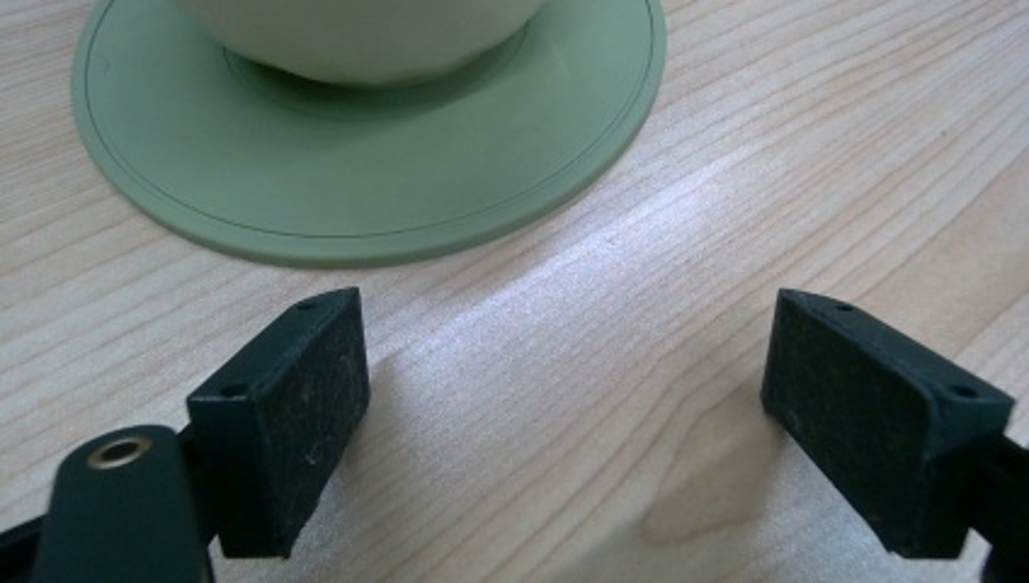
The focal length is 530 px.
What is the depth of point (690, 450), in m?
0.097
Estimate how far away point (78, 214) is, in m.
0.121
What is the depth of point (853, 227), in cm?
12.0
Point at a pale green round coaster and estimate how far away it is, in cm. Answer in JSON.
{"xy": [294, 171], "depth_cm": 12.2}
